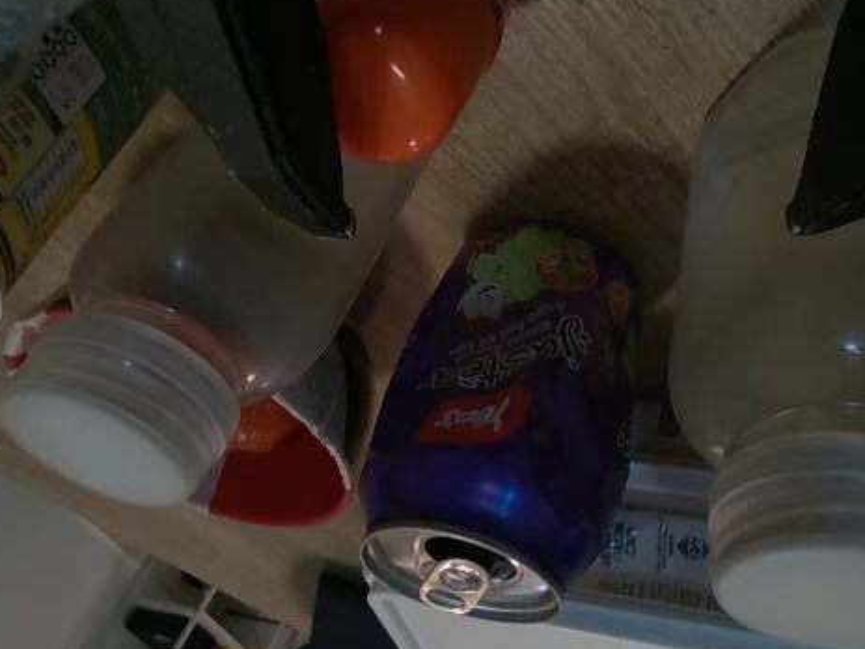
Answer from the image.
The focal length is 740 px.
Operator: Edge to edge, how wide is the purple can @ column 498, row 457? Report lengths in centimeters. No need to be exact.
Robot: 7 centimeters.
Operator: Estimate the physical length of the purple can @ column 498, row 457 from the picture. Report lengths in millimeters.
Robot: 107 millimeters.
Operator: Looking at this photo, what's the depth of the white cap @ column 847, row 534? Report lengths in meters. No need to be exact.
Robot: 0.10 meters.
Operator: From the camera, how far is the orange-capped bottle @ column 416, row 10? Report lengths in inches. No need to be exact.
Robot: 4 inches.
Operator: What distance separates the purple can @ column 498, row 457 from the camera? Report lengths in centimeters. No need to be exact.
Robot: 16 centimeters.
